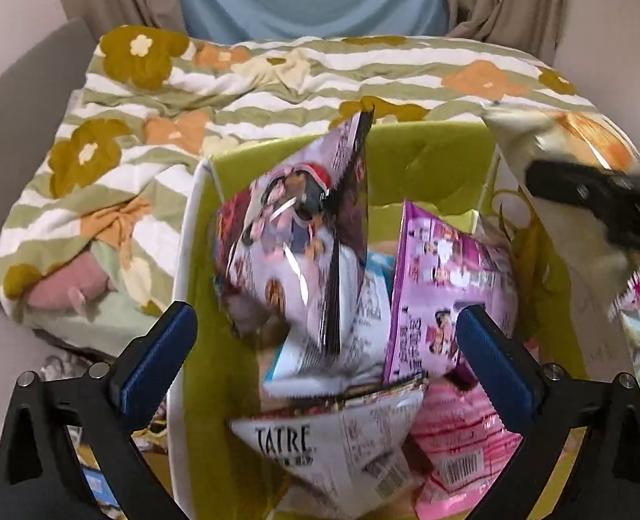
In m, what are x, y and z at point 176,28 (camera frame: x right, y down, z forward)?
(-0.603, -0.911, 0.887)

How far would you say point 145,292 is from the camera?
1.581ft

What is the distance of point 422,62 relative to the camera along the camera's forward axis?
0.77 meters

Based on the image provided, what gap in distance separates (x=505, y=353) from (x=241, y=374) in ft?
0.56

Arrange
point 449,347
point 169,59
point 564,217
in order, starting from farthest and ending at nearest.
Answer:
point 169,59 → point 449,347 → point 564,217

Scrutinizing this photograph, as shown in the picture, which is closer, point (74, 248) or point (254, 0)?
point (74, 248)

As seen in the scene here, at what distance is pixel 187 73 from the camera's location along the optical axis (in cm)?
70.1

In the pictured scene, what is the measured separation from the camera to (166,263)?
47.2 cm

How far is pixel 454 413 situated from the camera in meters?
0.16

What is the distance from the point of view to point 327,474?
5.37 inches

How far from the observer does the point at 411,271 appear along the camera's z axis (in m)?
0.19

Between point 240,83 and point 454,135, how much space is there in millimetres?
735

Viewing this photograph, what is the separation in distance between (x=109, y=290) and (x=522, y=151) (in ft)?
2.23

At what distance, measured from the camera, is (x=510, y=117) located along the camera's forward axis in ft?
0.38

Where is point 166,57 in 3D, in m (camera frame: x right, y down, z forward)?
(-0.457, -0.570, 0.670)

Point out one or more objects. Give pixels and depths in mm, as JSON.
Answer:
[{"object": "yellow-green bin", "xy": [430, 147], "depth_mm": 224}, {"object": "purple Crunch snack bag", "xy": [294, 235], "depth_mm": 120}, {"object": "white packet", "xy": [330, 451], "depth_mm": 142}, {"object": "purple packet", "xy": [440, 291], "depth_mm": 184}]

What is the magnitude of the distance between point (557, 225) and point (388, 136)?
14.0cm

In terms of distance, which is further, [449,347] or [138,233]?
[138,233]
